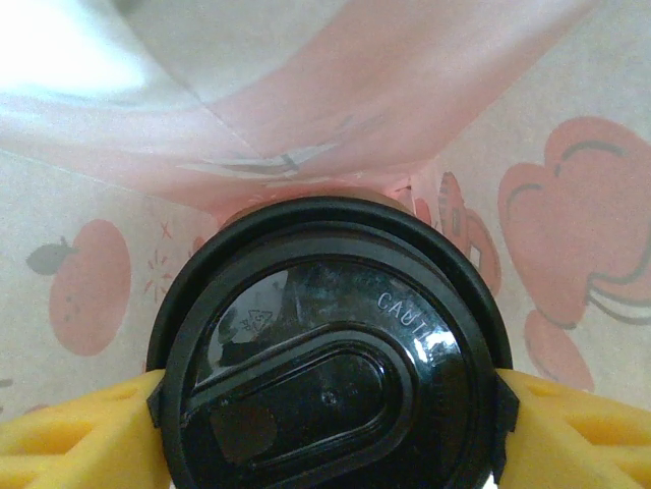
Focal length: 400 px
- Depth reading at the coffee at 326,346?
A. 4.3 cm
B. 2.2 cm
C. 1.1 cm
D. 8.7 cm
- D
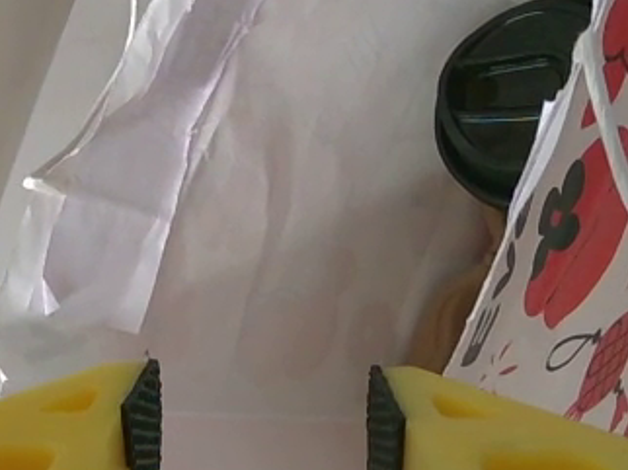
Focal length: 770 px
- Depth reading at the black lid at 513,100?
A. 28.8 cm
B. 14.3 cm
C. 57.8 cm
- A
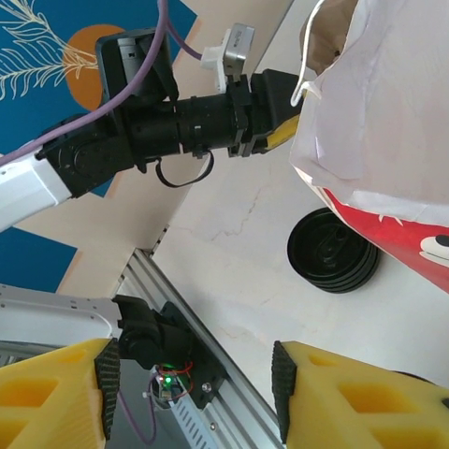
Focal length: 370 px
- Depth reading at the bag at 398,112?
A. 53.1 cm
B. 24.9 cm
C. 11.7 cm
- B
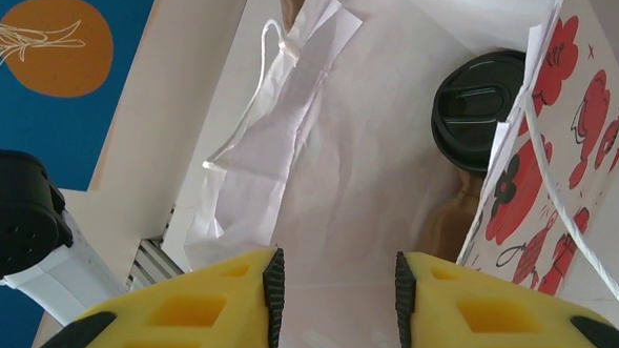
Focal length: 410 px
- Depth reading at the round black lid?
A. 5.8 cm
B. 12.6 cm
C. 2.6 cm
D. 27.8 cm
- D
